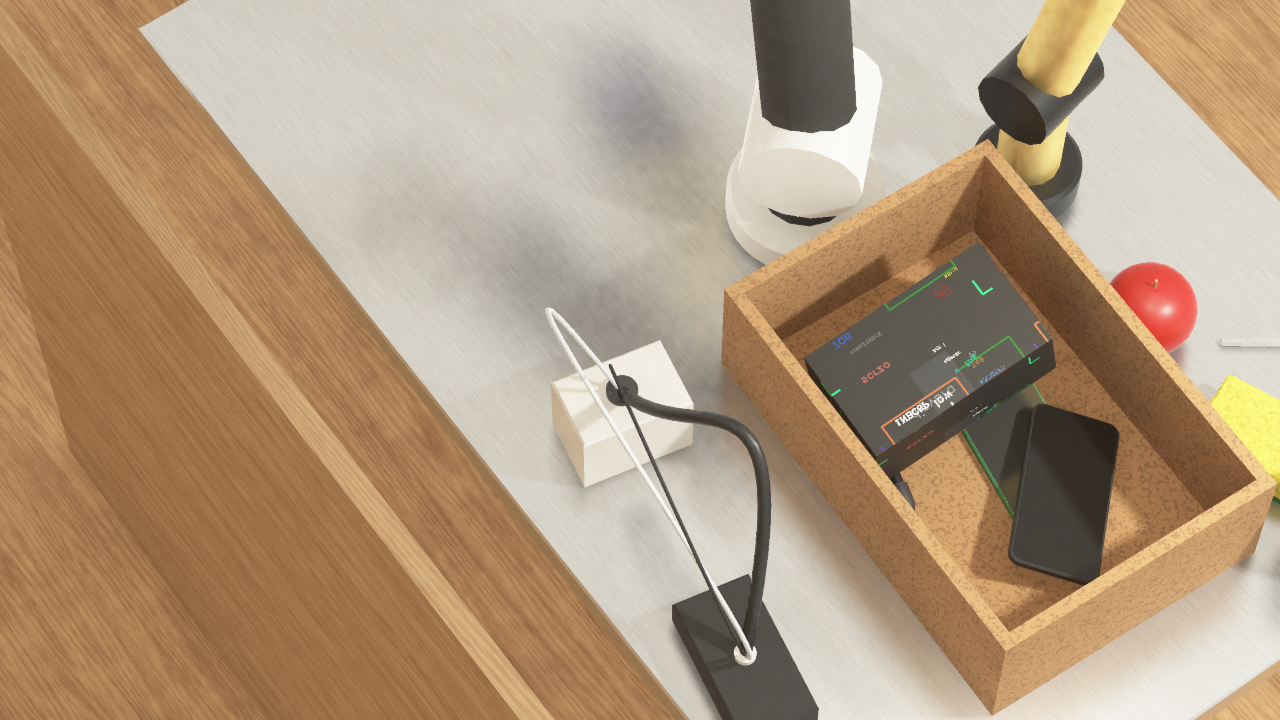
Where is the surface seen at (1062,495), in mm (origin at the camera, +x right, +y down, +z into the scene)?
(338, 109, 2883)

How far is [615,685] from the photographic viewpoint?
3513mm

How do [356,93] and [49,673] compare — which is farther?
[49,673]

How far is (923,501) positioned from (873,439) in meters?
0.098

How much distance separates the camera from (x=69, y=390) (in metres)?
3.444

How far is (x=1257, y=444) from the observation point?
9.511 ft

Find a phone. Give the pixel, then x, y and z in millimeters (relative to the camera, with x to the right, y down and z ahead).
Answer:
(1064, 494), at (340, 108, 2884)

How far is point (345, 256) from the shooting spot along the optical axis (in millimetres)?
3026

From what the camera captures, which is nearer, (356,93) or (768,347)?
(768,347)

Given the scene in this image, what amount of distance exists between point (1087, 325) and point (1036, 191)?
0.490 ft

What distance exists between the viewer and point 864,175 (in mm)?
2915

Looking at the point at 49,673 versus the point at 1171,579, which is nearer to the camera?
the point at 1171,579

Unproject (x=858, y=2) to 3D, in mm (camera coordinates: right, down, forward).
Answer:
(192, -313, 3155)

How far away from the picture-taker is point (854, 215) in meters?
2.905

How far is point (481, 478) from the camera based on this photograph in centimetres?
362.6

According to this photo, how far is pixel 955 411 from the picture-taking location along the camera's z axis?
285.3 cm

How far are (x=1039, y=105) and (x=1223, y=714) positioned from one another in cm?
85.7

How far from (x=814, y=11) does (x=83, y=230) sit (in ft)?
2.128
